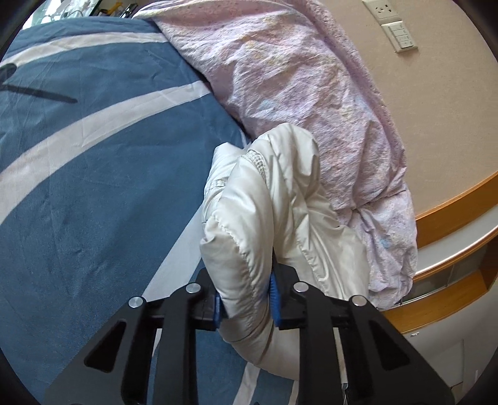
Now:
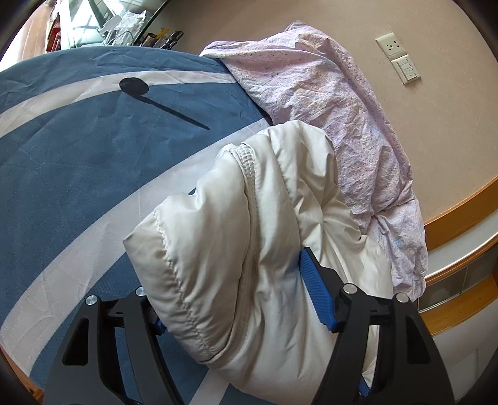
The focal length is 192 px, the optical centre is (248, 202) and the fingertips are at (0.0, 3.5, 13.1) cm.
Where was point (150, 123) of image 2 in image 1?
out of view
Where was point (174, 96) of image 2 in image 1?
[44, 69]
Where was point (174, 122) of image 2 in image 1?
[24, 106]
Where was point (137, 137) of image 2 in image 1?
out of view
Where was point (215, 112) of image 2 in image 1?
[101, 76]
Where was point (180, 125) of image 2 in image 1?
[31, 107]
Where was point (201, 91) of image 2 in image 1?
[94, 54]
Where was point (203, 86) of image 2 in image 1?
[102, 48]
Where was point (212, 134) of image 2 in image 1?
[78, 106]
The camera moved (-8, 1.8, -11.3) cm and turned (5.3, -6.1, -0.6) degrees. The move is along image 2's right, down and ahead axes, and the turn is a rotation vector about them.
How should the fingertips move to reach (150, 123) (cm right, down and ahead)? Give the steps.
Match in image 1: out of view, so can't triangulate
Depth: about 15.6 cm
Right of the camera: about -9.4 cm
Down from the camera: about -7.5 cm
Offset = (right, down, depth) - fingertips = (-9.4, -7.5, 15.6) - (0.0, 3.5, 13.1) = (-9.4, -11.0, 2.5) cm
Between the fingers? no
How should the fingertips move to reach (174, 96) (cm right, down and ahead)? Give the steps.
Match in image 1: (44, 69)
Lens distortion: too large to triangulate
Depth: about 19.7 cm
Right of the camera: about -9.0 cm
Down from the camera: about -13.0 cm
Offset = (right, down, depth) - fingertips = (-9.0, -13.0, 19.7) - (0.0, 3.5, 13.1) = (-9.0, -16.5, 6.6) cm
Between the fingers? no
